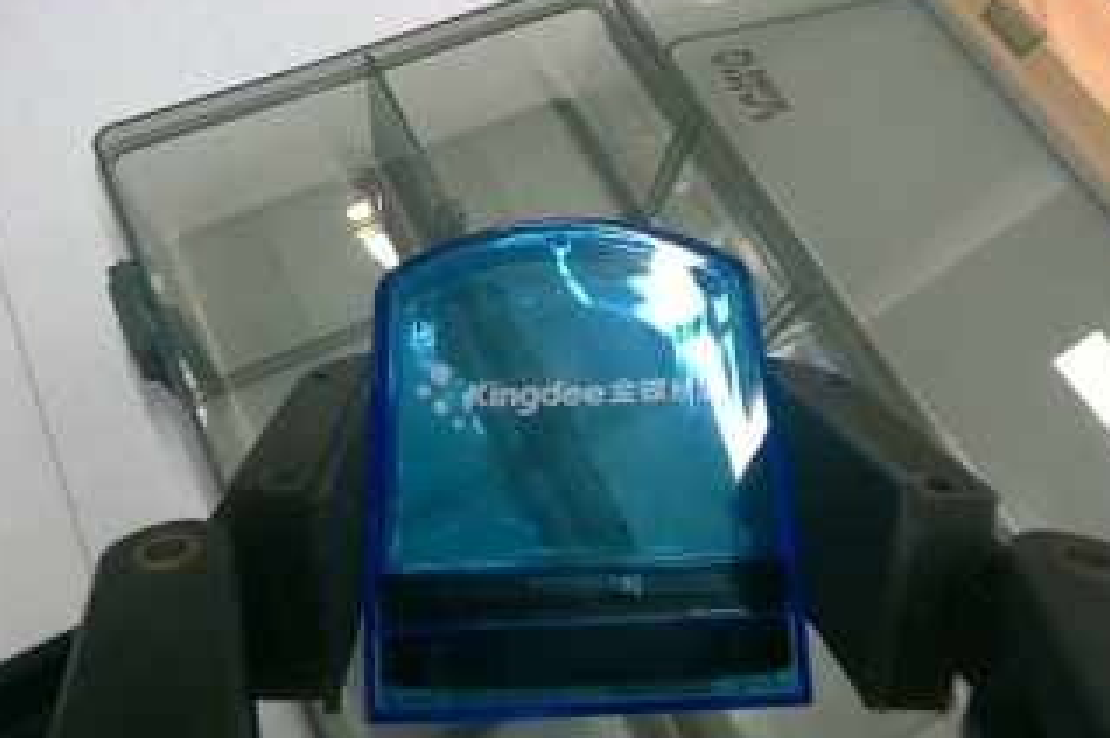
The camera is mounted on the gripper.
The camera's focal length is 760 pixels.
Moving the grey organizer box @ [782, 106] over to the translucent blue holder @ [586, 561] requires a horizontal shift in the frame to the left.
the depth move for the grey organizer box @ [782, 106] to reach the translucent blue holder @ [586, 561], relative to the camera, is closer
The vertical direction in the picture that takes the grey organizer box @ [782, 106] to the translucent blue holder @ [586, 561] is down.
